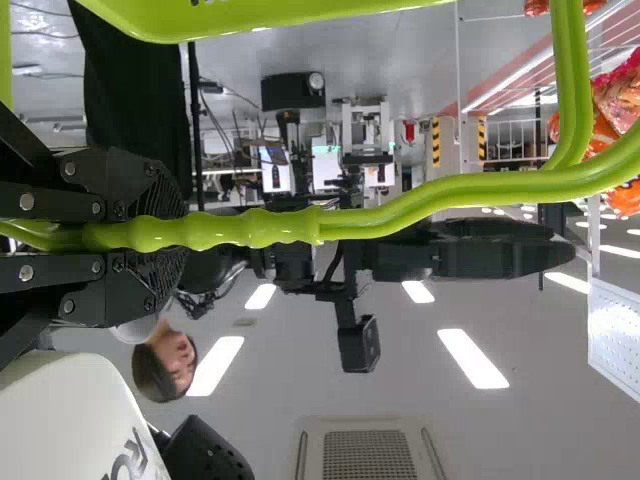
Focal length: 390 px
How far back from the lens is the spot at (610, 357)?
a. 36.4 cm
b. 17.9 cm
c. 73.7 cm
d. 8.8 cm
c. 73.7 cm
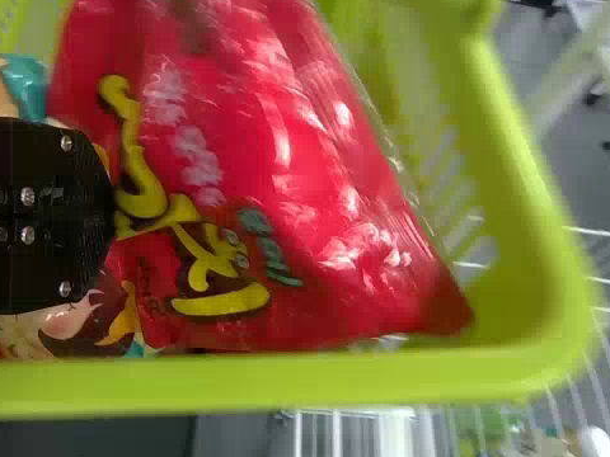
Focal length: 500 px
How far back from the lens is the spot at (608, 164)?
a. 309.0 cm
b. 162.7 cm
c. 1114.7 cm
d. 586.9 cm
b. 162.7 cm
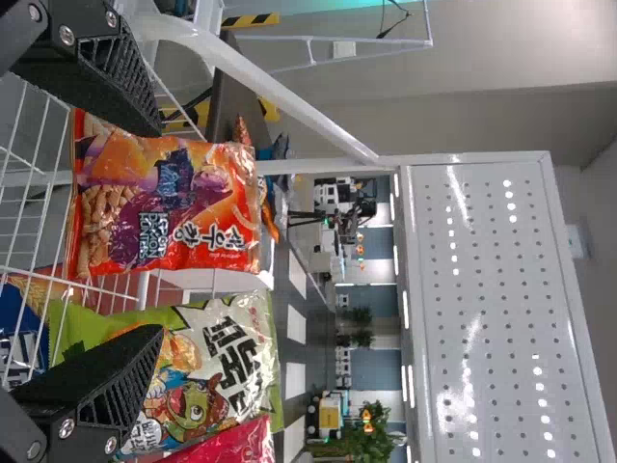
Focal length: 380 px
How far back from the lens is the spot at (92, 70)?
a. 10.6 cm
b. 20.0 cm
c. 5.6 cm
a. 10.6 cm
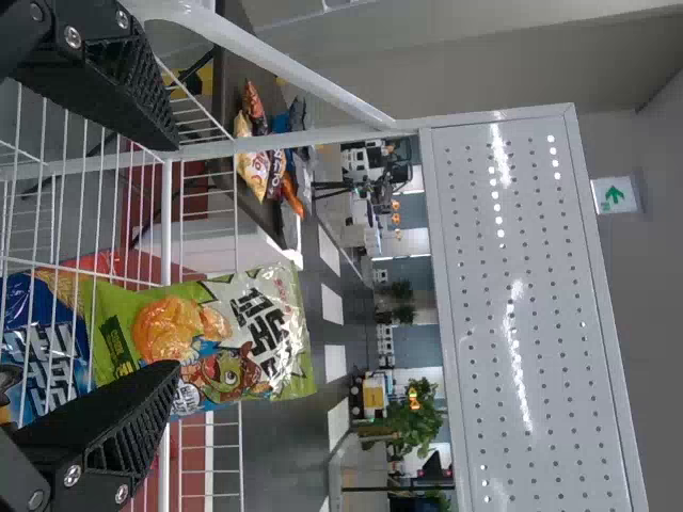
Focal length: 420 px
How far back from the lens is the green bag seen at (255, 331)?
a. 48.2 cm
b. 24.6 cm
a. 48.2 cm
